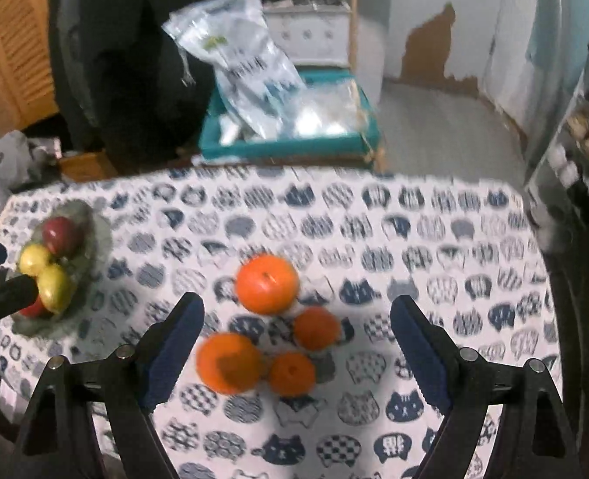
is the camera less than 70 cm away from the point at (x=477, y=82)
Yes or no? Answer: no
If you measured straight from the point at (x=164, y=276) to the point at (x=399, y=232) with a ruler, what would you get in centimetres? Answer: about 30.1 cm
What is the distance between the camera and the point at (x=161, y=52) in centimetres? Answer: about 46.0 cm
how far the point at (x=266, y=149) from the point at (x=161, y=52)
Use centimetres. Answer: about 37.4 cm
Compute the depth of the point at (x=399, y=232) in camera coordinates. Use centimetres. Answer: about 33.1 cm
Given 70 cm, is the point at (x=315, y=213) nearer the camera than that? Yes or no? Answer: yes
How much deeper does the point at (x=266, y=149) sit in the image than the point at (x=164, y=276) in centimetres? Answer: about 16.9 cm
